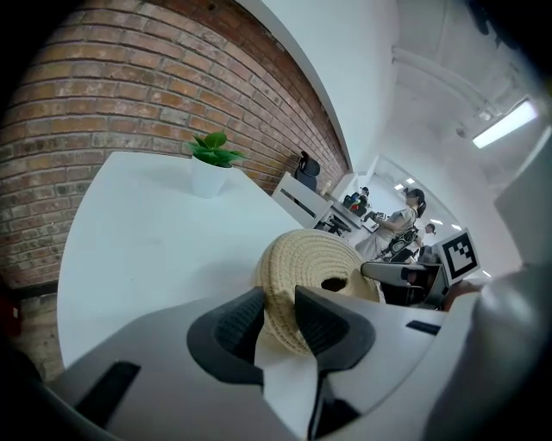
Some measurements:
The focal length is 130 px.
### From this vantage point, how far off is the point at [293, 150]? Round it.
101 centimetres

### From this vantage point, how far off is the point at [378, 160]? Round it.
257 centimetres

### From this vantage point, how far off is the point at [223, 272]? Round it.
20 centimetres

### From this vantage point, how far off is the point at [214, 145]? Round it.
28 centimetres

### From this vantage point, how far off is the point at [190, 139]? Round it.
46 centimetres

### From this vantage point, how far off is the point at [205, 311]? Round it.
6 centimetres

